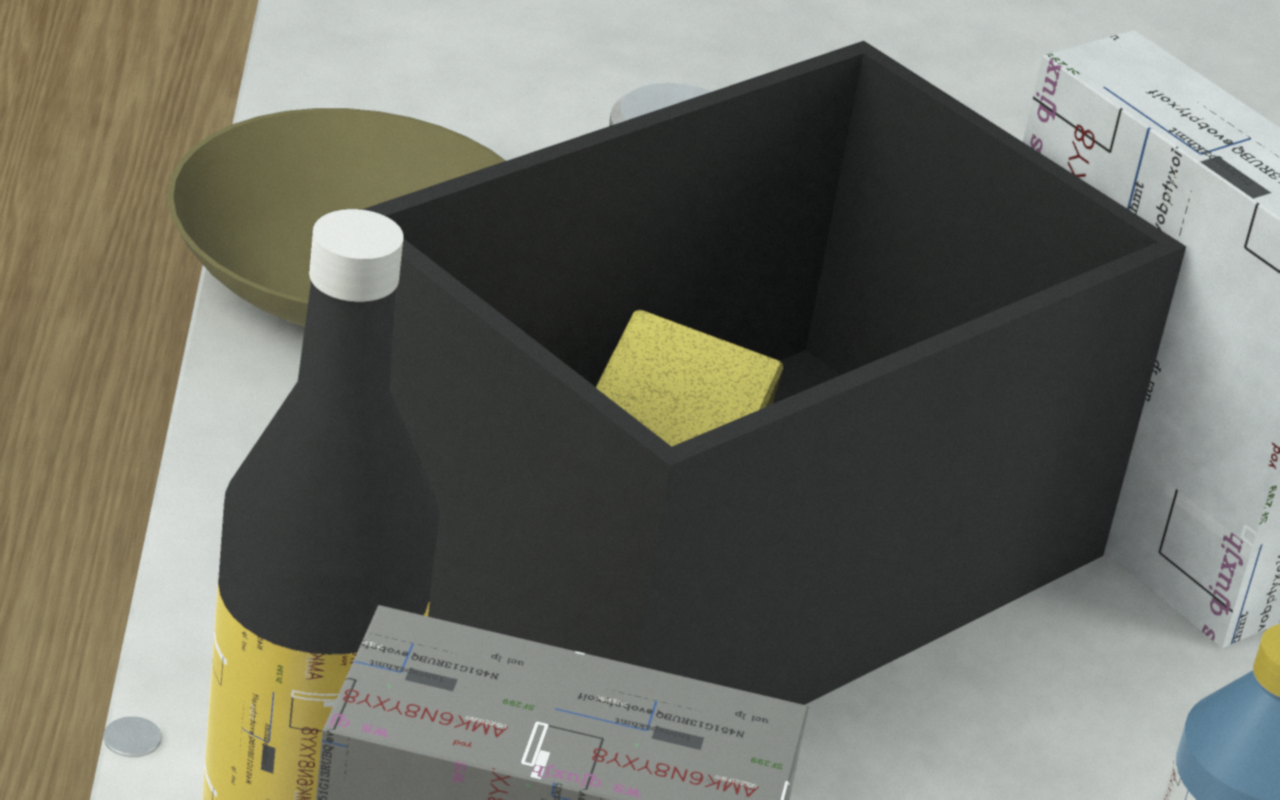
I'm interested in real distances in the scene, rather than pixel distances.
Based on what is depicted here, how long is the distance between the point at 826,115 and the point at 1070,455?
20.3 centimetres

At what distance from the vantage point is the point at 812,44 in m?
1.874

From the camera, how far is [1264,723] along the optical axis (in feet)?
4.008

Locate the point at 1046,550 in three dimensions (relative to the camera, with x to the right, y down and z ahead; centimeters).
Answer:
(18.2, 6.7, 147.4)

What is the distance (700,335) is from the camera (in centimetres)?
142.5

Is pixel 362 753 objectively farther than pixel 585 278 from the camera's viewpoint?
No

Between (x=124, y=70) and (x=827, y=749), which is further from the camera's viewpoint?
(x=124, y=70)

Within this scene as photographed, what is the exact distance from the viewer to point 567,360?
4.883 feet

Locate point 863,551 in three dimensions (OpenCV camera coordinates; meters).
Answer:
(0.093, 0.063, 1.367)

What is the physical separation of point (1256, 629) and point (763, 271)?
0.283 m

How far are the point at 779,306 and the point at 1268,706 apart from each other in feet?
1.395

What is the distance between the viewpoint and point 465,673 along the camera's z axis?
104.6 centimetres

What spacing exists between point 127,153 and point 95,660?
0.806 metres

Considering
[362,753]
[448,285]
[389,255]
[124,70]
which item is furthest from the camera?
[124,70]

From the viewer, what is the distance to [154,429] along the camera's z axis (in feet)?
9.921

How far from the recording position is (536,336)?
4.802 feet

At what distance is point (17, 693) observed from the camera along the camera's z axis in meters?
2.707
